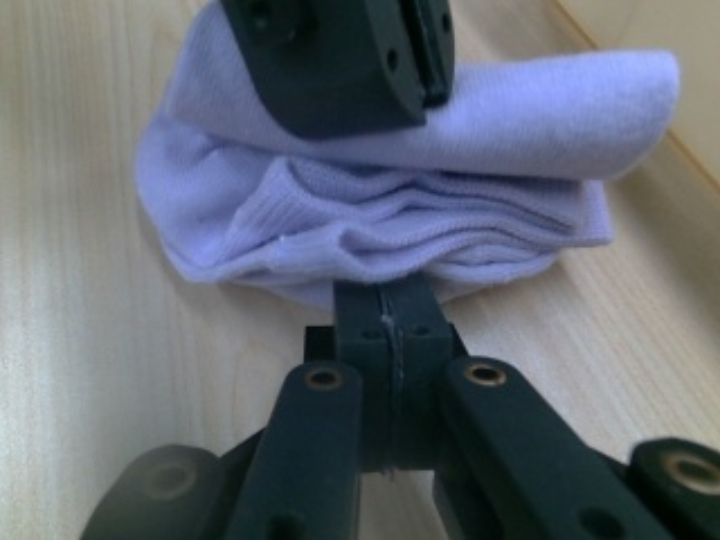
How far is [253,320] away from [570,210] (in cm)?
7.3

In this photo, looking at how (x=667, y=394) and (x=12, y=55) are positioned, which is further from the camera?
(x=12, y=55)

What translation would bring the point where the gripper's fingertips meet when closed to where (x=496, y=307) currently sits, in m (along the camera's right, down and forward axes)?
(0.030, 0.002, 0.005)

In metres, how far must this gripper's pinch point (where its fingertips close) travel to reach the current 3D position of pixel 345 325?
0.05

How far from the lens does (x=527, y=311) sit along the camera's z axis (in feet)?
0.38

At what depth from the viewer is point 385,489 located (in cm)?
9.7

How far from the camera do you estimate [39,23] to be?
0.17 meters

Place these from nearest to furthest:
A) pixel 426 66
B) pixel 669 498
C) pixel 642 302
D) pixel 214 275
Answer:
1. pixel 669 498
2. pixel 426 66
3. pixel 214 275
4. pixel 642 302

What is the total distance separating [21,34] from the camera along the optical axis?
0.17 metres

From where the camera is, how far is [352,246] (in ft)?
0.26

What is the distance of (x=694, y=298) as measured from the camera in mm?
118

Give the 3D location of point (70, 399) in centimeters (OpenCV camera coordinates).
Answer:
(-6.5, 2.9, 10.6)

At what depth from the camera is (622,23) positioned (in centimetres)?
14.0

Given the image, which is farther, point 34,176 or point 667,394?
point 34,176

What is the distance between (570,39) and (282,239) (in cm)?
13.0

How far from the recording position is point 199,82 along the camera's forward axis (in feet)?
0.25

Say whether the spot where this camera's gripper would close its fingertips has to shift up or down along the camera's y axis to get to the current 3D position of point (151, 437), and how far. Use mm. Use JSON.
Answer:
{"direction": "down", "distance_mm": 30}

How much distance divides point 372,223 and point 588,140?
3.7cm

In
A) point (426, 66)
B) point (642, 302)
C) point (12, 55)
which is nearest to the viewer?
point (426, 66)

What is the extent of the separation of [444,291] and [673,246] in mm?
67

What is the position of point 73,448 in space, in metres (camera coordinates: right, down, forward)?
(-0.062, 0.039, 0.101)

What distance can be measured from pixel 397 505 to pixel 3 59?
18.8 cm

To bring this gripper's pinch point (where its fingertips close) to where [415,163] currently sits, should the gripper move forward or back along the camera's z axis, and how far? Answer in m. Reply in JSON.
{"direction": "back", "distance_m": 0.031}

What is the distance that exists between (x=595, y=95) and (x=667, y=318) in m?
0.06

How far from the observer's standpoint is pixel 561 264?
0.12 metres

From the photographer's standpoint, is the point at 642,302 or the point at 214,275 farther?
the point at 642,302

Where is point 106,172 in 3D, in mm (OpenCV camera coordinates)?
(-73, -28, 137)
